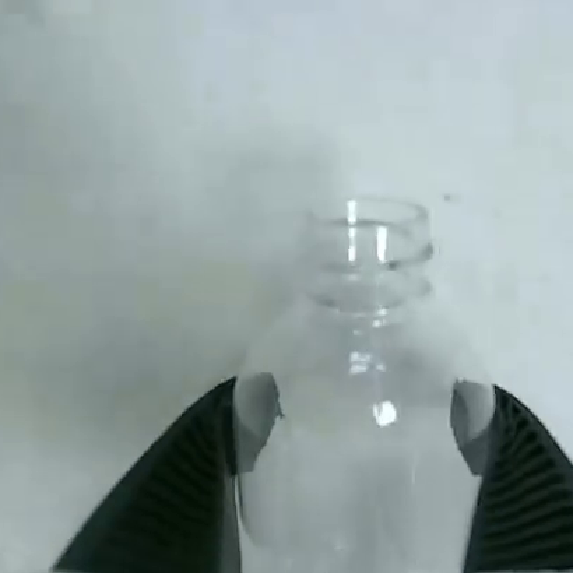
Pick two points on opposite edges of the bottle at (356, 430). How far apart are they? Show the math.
True size ≈ 4.8 cm
Edges: (235, 430), (488, 430)
Size in pixels = 488 - 235 = 253 px
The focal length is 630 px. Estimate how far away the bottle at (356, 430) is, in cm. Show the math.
Distance from the camera = focal length × true size / size in pixels = 630 × 4.8 / 253 = 12.0 cm
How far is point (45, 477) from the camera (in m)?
0.138
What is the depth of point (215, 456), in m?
0.108
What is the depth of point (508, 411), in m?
0.121
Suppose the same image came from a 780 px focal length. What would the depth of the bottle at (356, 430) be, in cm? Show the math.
Distance from the camera = focal length × true size / size in pixels = 780 × 4.8 / 253 = 14.8 cm
